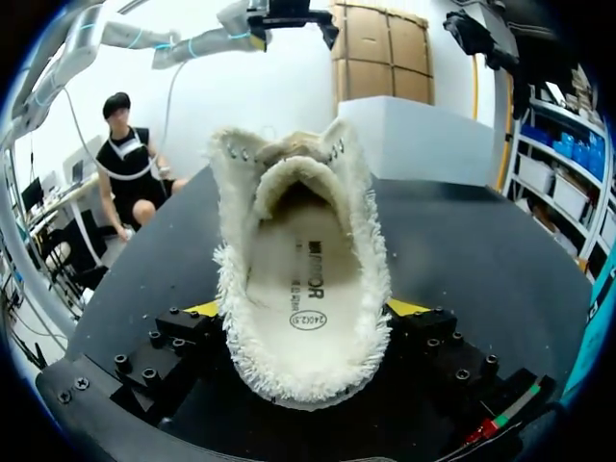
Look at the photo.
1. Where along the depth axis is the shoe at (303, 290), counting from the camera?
10.8 centimeters
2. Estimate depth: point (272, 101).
125.8 centimeters
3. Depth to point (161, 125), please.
124.1 centimeters
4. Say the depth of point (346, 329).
8.2 centimeters
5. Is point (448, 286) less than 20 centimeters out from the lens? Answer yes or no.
yes
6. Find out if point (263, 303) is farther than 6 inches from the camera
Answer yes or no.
no
